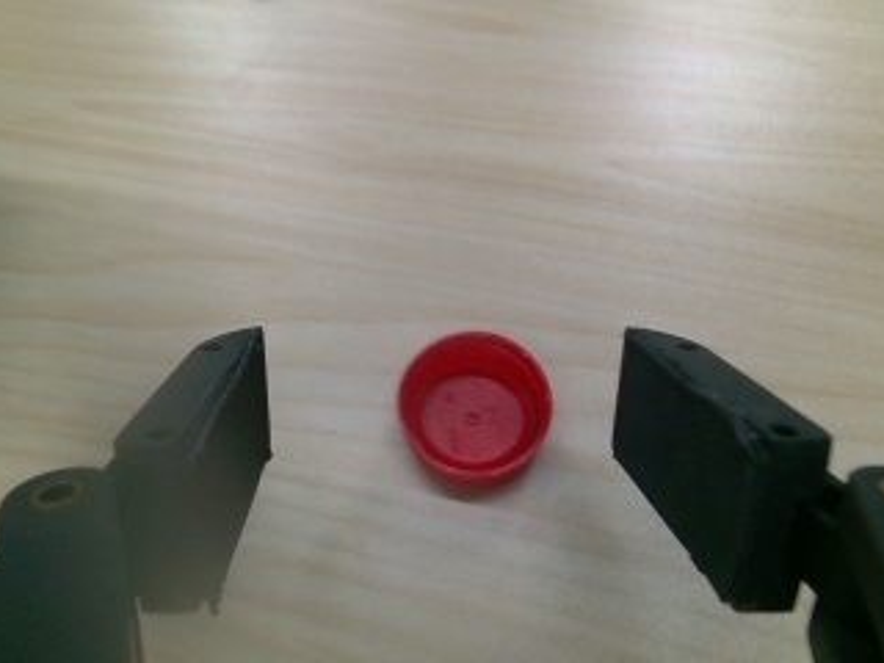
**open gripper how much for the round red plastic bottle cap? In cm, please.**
3.3cm

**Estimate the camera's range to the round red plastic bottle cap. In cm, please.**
13.8cm

